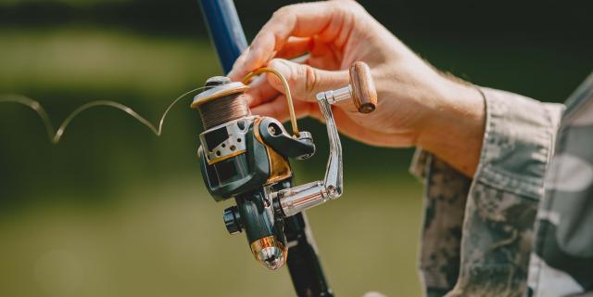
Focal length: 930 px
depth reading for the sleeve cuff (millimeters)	776
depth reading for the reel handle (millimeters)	560
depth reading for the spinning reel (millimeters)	563
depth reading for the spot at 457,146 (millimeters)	815
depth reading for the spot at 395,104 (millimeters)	754
